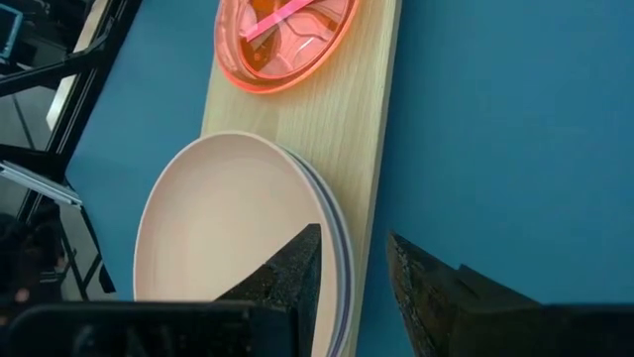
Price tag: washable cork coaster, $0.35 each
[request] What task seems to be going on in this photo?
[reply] A gripper seems to be handling or sorting tableware.
[request] distance from fingertips to the big salmon plate @ 233,223 (inches)?
[reply] 6.4 inches
[request] How far apart sideways are the gripper tips and the orange-pink plate @ 287,40, and in what direction (inches)?
[reply] 1.4 inches to the left
[request] Figure out if the end effector must move up or down in its own image frame to point at the orange-pink plate @ 287,40.
[reply] up
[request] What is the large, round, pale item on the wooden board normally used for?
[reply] It is normally used for serving or holding food.
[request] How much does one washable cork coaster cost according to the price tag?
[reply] $0.35
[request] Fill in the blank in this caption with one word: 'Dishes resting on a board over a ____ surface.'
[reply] Blue
[request] How much farther forward along the approach axis is the orange-pink plate @ 287,40 than the fingertips (inches)?
[reply] 7.9 inches
